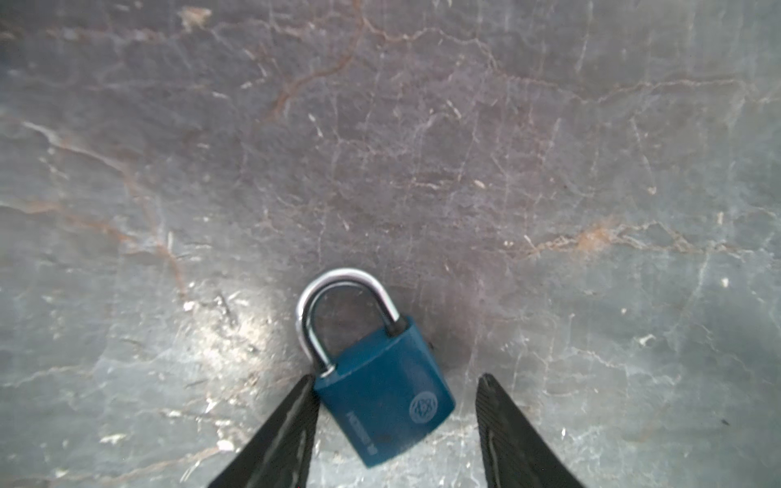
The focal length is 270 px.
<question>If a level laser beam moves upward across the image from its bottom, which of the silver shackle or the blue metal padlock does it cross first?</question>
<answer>the blue metal padlock</answer>
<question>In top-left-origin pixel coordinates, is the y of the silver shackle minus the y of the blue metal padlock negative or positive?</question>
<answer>negative</answer>
